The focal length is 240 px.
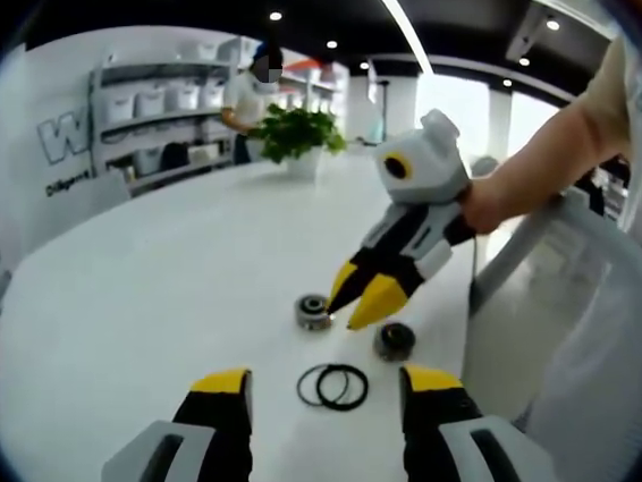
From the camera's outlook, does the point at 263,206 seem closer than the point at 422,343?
No

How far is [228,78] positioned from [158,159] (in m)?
1.365

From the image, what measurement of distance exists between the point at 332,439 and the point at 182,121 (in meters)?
2.954

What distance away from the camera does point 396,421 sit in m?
0.147

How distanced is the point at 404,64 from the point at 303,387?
5.888 meters

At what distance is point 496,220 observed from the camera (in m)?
0.203

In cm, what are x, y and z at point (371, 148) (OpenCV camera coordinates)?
(43.8, -81.9, 197.9)

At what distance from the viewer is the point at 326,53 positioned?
11.876ft

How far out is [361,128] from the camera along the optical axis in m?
4.766

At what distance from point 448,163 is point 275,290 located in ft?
0.802

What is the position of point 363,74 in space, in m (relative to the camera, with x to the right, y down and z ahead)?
(0.909, -3.654, 4.305)

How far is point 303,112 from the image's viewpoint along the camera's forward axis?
2.630 feet

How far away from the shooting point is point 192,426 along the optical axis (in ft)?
0.167

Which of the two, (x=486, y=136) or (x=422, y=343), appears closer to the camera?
(x=422, y=343)

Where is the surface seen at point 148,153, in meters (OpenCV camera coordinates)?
(-1.573, -0.835, 1.696)

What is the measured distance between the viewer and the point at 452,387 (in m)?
0.074

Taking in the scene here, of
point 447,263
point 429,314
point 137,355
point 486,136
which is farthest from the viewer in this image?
point 486,136

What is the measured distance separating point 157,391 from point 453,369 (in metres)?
0.288

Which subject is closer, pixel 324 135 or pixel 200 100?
pixel 324 135

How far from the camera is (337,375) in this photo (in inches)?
7.52

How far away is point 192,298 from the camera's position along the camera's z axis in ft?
0.919

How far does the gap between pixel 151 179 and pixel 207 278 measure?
2012mm

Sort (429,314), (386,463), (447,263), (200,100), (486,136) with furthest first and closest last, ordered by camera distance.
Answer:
(486,136), (200,100), (447,263), (429,314), (386,463)
